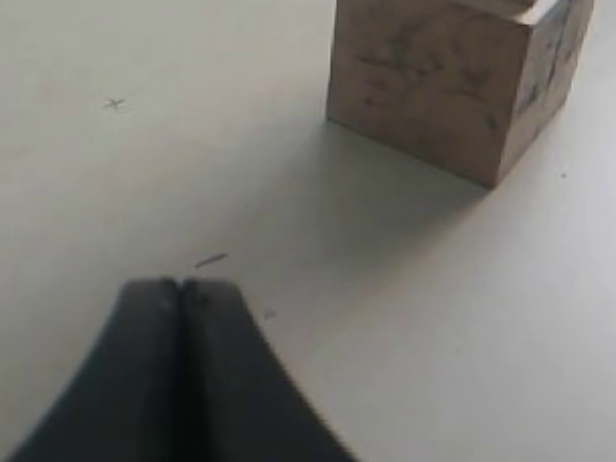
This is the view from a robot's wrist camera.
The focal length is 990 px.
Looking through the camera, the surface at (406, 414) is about 12.5 in away.
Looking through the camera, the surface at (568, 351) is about 13.3 in away.
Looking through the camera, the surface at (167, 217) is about 14.6 in away.
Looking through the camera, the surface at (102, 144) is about 15.8 in away.
